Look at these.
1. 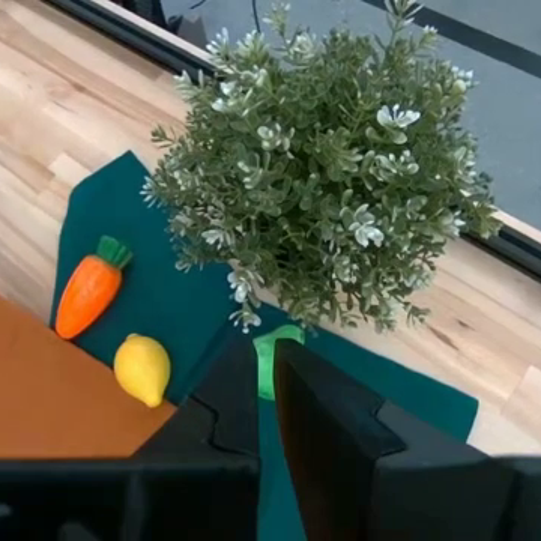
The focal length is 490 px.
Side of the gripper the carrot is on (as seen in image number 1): left
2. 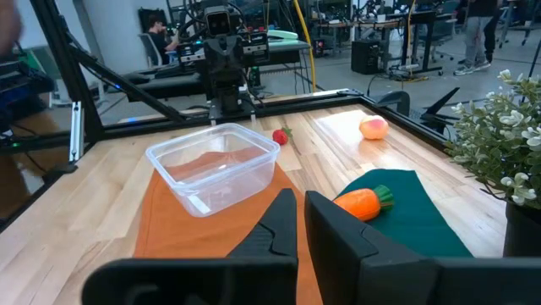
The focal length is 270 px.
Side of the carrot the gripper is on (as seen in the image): left
